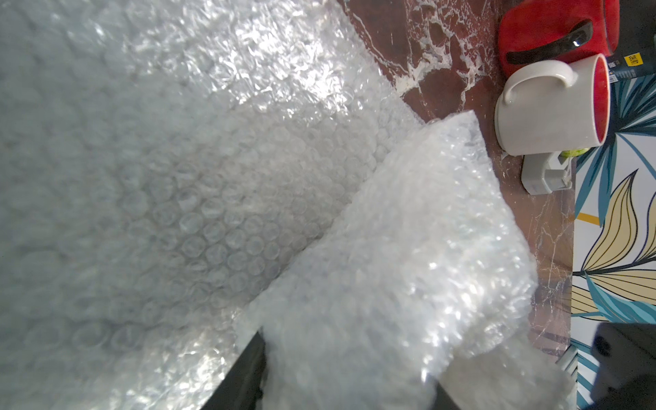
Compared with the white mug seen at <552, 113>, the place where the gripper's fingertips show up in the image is lower.
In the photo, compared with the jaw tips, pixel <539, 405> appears lower.
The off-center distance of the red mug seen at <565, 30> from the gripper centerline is 235 millimetres to the right.
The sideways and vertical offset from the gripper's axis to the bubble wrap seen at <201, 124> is 60 millimetres to the left and 70 millimetres up.
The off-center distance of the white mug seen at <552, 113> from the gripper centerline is 233 millimetres to the right.
